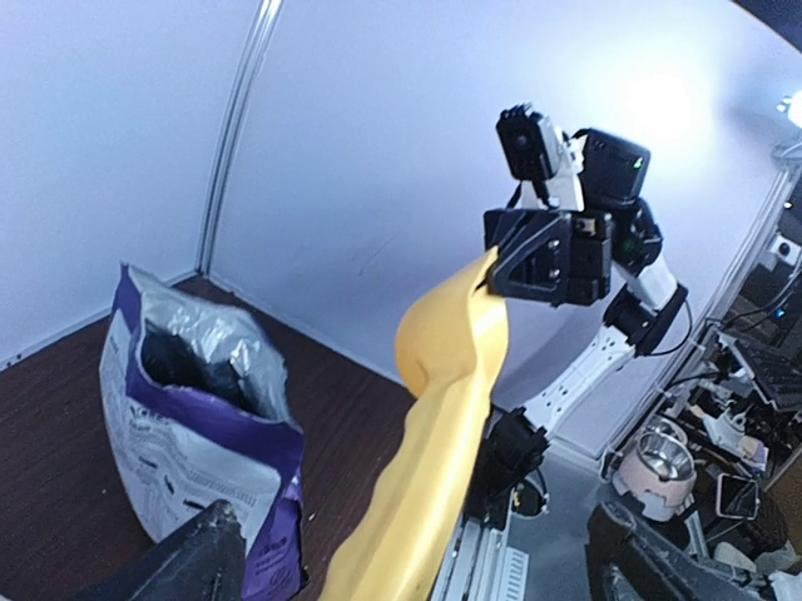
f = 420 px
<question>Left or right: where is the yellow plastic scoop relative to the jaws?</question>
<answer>right</answer>
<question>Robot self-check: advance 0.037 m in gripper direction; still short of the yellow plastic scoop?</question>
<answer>Yes.</answer>
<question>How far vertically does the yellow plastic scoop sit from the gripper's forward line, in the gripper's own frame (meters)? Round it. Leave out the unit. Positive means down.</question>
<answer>-0.01</answer>
